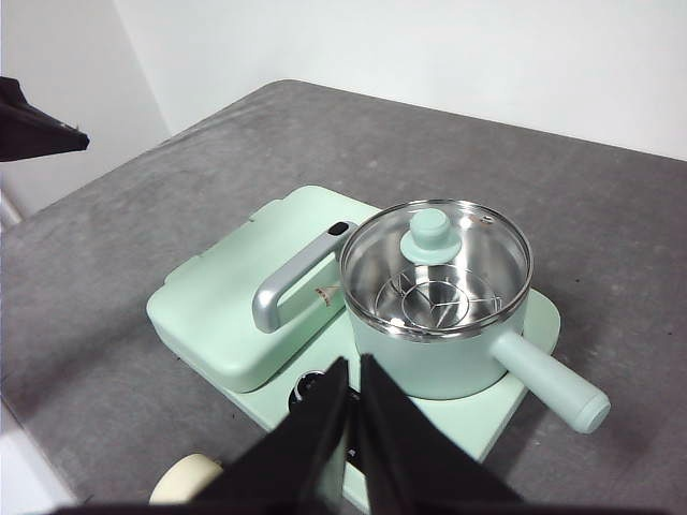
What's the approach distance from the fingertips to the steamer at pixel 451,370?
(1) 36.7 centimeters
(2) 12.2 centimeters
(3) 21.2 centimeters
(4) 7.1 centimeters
(3) 21.2 centimeters
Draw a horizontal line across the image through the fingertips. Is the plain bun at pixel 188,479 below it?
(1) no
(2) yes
(2) yes
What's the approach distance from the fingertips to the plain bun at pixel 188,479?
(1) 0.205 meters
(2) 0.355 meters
(1) 0.205 meters
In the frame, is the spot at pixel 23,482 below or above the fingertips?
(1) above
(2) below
(2) below
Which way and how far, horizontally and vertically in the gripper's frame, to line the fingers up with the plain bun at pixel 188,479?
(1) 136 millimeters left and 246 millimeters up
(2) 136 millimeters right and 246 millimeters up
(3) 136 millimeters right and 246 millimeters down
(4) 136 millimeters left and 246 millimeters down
(4) 136 millimeters left and 246 millimeters down
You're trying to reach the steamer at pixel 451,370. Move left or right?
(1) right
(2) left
(1) right
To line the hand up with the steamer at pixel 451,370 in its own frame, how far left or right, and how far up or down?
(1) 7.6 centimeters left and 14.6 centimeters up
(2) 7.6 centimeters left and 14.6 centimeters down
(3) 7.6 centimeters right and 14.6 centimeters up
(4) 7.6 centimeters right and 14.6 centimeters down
(4) 7.6 centimeters right and 14.6 centimeters down
